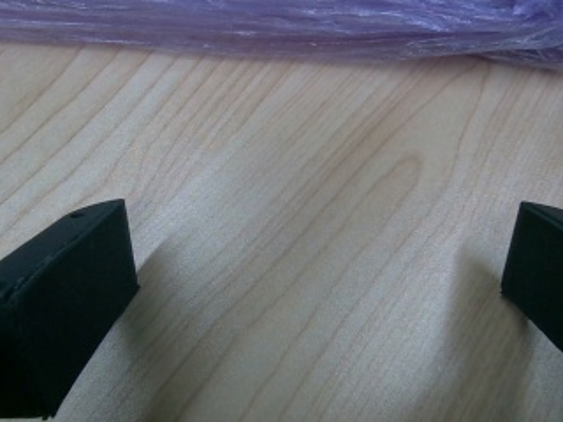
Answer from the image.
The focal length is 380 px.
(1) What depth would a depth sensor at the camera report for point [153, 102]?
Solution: I'd estimate 12.1 centimeters.
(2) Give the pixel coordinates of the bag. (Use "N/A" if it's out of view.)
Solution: [266, 27]
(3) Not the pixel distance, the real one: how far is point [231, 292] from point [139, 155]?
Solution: They're about 5.0 centimeters apart.
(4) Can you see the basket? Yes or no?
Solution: No.
